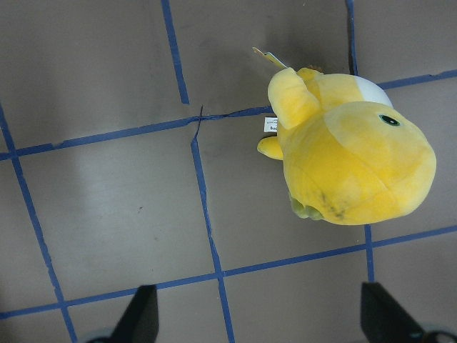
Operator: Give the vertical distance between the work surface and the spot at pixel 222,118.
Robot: 0 millimetres
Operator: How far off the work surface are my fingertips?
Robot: 317 millimetres
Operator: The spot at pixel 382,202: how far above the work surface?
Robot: 222 millimetres
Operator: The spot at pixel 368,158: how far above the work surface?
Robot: 216 millimetres
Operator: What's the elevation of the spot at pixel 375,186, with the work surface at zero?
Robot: 221 millimetres
